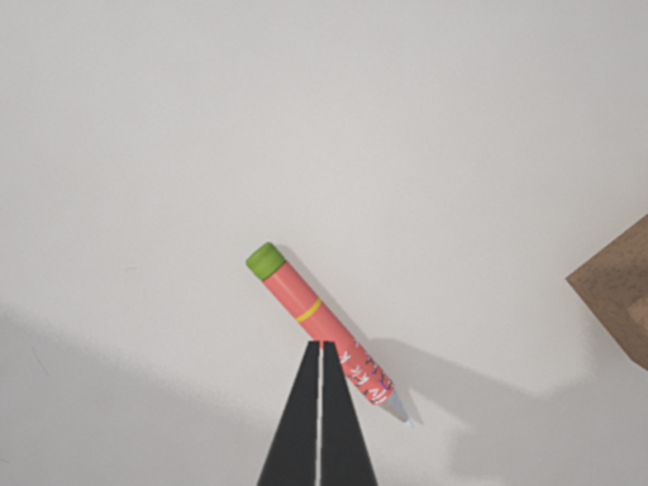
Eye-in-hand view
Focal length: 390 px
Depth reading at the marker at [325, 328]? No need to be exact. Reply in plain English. I'd estimate 14 cm.
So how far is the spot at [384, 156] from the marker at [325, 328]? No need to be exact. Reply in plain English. It comes to 7 cm.
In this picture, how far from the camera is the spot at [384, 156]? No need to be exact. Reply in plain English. Looks like 14 cm.
